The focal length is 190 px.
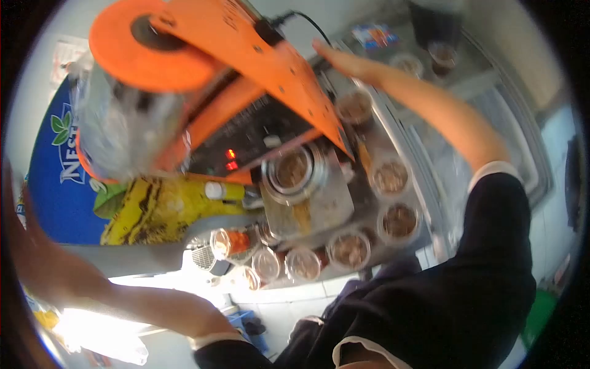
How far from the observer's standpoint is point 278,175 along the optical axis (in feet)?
1.280

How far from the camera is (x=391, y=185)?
1.129 ft

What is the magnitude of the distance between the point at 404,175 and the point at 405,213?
2.94 inches

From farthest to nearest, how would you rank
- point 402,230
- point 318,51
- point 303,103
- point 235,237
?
point 235,237, point 402,230, point 318,51, point 303,103

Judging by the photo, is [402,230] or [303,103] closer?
[303,103]

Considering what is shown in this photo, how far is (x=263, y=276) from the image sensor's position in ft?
1.610

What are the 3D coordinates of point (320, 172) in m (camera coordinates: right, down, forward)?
(0.048, -0.020, 0.328)

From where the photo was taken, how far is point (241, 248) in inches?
20.66

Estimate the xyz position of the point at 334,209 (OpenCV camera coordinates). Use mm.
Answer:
(70, 44, 315)

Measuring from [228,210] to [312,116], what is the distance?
30.0 centimetres

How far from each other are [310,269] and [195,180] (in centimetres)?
33.1

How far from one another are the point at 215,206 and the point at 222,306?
195.9 centimetres

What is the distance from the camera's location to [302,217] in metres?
0.345

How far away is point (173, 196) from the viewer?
0.306m

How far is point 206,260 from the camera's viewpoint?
2.220 feet

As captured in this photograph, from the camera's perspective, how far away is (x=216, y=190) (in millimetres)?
346

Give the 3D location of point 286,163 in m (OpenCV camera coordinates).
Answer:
(-0.015, -0.042, 0.382)

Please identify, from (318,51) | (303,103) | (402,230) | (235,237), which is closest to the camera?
(303,103)

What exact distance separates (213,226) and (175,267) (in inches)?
5.16

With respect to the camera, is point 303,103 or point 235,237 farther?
point 235,237

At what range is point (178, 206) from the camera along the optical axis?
0.306 meters

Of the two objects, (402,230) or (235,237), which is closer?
(402,230)

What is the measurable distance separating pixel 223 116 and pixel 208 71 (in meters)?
0.075
